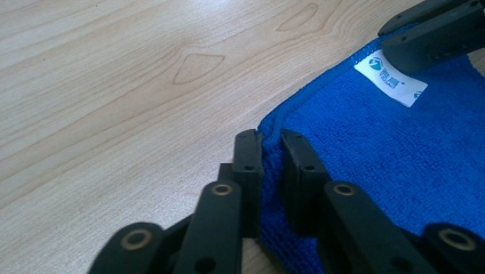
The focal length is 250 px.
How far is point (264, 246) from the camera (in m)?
0.087
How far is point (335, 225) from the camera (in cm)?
6.0
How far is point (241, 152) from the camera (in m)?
0.083
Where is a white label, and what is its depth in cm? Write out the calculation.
Position in the image: (403, 88)
Opposite edges: (365, 59), (418, 97)
Apparent size = sqrt((418 - 365)^2 + (97 - 59)^2) = 65 px
Actual size: about 3.2 cm
Depth = focal length * actual size / apparent size = 250 * 3.2 / 65 = 12.3 cm
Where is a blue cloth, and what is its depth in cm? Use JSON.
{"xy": [406, 151], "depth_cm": 10.2}
